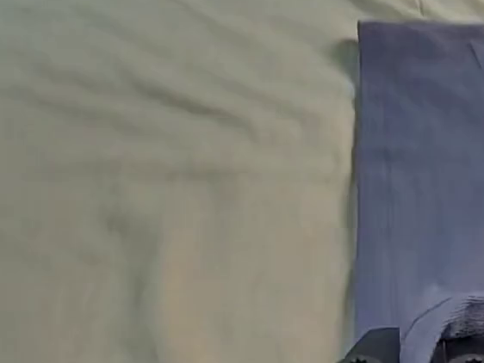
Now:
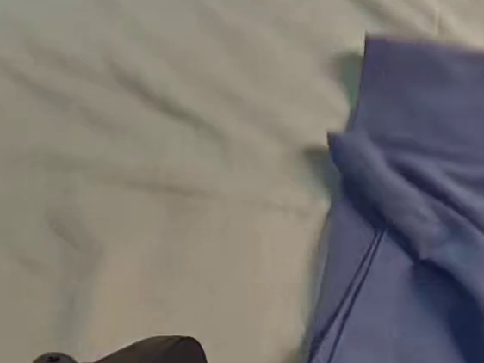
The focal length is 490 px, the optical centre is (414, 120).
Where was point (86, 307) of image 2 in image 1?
[154, 286]
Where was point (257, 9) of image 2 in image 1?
[254, 12]
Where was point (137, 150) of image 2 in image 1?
[171, 147]
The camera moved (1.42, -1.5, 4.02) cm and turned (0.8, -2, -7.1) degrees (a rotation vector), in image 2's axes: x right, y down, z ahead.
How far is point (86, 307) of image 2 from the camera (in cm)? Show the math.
Same point in image 1: (154, 286)
Lens distortion: too large to triangulate
Depth by eye ≈ 18.1 cm
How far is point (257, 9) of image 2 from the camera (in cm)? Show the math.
Same point in image 1: (254, 12)
Lens distortion: too large to triangulate
Depth by eye ≈ 40.2 cm
